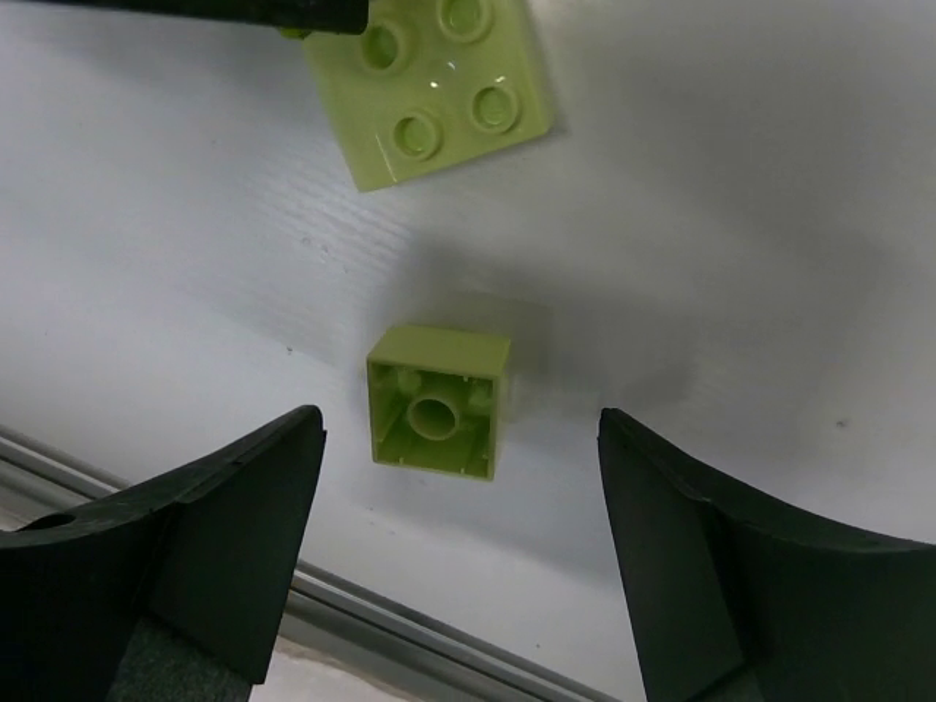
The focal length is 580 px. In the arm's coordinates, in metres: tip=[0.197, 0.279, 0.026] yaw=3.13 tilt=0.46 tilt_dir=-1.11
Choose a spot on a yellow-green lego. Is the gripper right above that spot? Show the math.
Yellow-green lego: at (436, 380)
Spot straight below the gripper: (458, 420)
Error right in the picture: about -0.003 m
Error up in the picture: about 0.015 m
Picture right, in the arm's axes = (cos(yaw), sin(yaw)) = (cos(3.13), sin(3.13)) = (-1.000, 0.012)
Picture up, in the arm's axes = (-sin(yaw), cos(yaw)) = (-0.012, -1.000)
Move = error right * picture right + error up * picture up = -0.003 * (-1.000, 0.012) + 0.015 * (-0.012, -1.000) = (0.003, -0.015) m
Goal = tip + move = (0.197, 0.279) + (0.003, -0.015) = (0.200, 0.264) m
Length of the move = sqrt(0.003^2 + (-0.015)^2) = 0.015 m
Lined up (within 0.02 m)? 0.015 < 0.02, so yes
